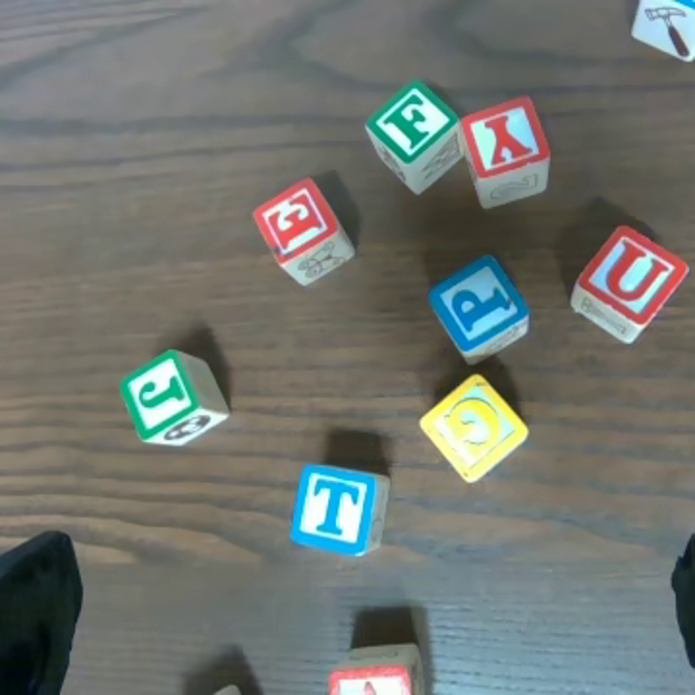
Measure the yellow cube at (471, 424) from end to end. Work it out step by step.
Physical span ~ 3.0 cm
Endpoints: (447, 396), (501, 459)
Apparent span = sqrt((501 - 447)**2 + (459 - 396)**2) = 83 px
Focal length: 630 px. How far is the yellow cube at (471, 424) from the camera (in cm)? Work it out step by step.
Distance from the camera = focal length * physical span / apparent span = 630 * 3.0 / 83 = 22.8 cm
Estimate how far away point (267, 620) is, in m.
0.266
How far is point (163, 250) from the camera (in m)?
0.313
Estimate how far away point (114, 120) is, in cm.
33.6
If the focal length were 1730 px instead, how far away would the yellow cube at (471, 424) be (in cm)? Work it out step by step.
Distance from the camera = focal length * physical span / apparent span = 1730 * 3.0 / 83 = 62.5 cm
